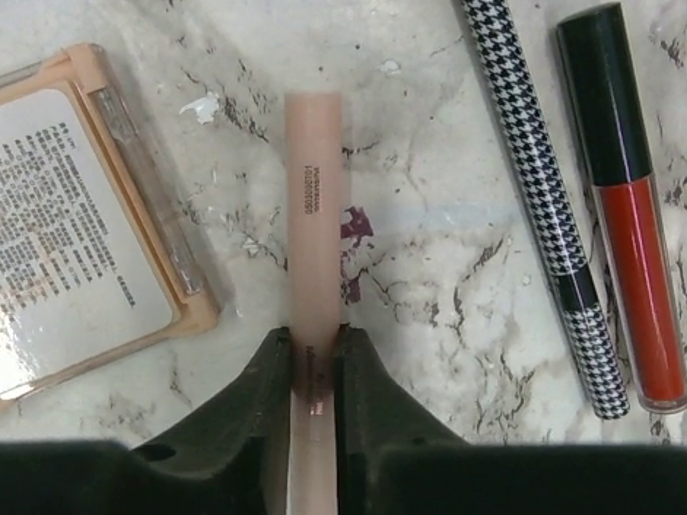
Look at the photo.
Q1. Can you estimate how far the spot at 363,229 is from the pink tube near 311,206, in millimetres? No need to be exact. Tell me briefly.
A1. Roughly 19 millimeters in a straight line.

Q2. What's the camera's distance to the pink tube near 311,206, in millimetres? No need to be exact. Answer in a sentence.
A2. The camera is 130 millimeters from the pink tube near 311,206.

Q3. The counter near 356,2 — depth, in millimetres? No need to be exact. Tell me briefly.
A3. Approximately 129 millimeters.

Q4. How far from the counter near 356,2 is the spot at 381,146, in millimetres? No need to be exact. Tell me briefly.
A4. About 33 millimeters.

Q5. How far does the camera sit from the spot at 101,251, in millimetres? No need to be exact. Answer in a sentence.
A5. It's roughly 129 millimeters from the lens.

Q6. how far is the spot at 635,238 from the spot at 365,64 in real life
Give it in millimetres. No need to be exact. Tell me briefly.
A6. Approximately 76 millimeters.

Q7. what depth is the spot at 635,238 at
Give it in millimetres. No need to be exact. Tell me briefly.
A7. Around 135 millimeters.

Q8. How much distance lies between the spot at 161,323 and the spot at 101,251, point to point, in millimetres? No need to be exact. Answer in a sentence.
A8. I'd say 21 millimeters.

